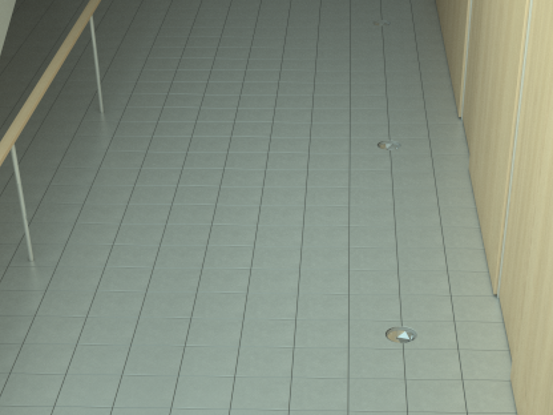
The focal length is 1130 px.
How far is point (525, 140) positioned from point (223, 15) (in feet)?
22.1

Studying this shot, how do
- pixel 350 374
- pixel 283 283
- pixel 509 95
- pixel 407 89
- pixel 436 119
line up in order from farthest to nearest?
pixel 407 89 → pixel 436 119 → pixel 283 283 → pixel 509 95 → pixel 350 374

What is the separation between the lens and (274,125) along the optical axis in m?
9.84

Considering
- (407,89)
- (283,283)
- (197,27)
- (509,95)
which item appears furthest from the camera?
(197,27)

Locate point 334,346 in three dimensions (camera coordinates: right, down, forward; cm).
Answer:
(34, 81, 667)

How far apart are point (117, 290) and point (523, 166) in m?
2.65

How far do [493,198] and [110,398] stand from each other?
280cm

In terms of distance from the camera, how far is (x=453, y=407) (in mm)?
6072

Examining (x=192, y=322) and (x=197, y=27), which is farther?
(x=197, y=27)

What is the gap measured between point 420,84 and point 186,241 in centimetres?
360

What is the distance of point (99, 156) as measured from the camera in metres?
9.31

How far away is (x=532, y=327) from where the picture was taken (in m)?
5.66

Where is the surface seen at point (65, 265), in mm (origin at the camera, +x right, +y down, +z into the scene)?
(-1398, 392, 7652)

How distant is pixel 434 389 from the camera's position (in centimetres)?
624

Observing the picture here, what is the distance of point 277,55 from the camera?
11.5 meters

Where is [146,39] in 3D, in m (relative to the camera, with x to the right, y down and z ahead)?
(-1.28, -1.60, 11.97)

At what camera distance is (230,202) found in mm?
8493

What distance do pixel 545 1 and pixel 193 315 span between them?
2693mm

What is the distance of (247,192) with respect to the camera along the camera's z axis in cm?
865

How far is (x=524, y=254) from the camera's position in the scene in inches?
245

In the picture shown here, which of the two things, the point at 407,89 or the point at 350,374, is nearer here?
the point at 350,374

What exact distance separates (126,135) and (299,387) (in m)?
4.00

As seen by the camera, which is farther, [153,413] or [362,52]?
[362,52]
